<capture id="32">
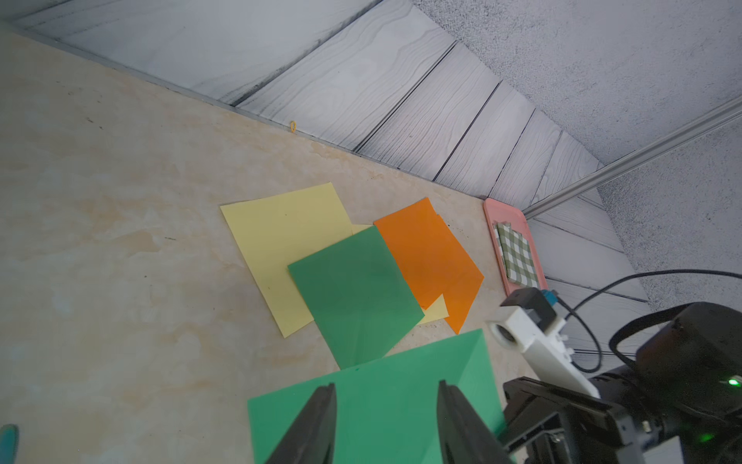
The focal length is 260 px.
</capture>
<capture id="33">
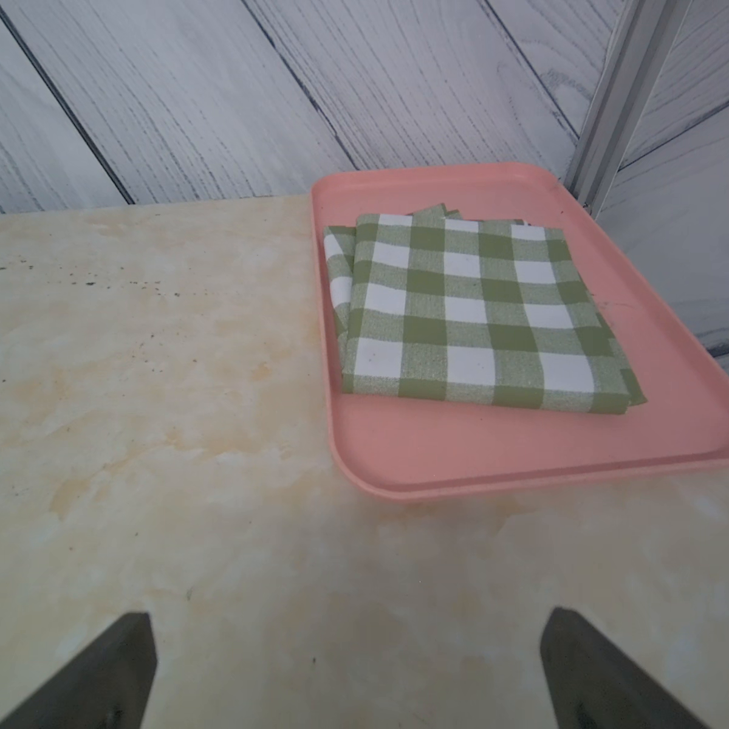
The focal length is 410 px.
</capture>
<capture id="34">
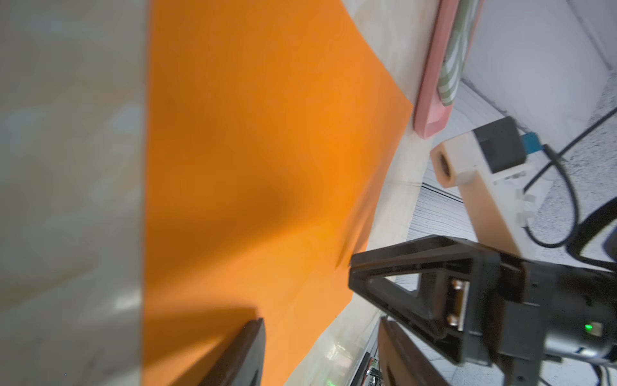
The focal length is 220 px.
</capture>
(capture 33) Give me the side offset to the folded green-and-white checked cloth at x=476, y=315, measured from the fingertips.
0.072 m to the right

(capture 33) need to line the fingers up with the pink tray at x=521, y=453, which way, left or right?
right

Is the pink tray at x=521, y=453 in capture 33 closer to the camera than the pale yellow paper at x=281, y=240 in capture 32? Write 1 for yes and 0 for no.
1

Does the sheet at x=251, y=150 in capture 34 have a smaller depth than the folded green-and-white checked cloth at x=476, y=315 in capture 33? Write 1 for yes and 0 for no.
1

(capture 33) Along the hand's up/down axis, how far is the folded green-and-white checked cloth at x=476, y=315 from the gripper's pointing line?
0.014 m up

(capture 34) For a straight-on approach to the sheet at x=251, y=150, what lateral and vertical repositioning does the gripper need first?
0.020 m to the left / 0.071 m up

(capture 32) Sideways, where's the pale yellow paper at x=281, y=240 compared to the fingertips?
0.146 m to the left

